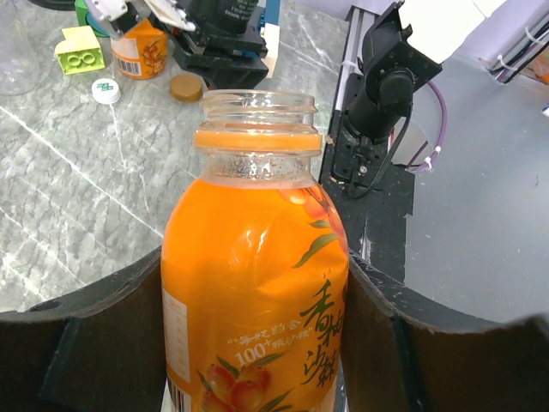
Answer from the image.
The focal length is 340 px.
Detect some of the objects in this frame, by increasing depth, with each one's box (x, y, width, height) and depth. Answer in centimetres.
- white bottle cap: [92, 78, 29, 27]; 38.8 cm
- yellow-green toy block: [55, 26, 51, 49]; 39.1 cm

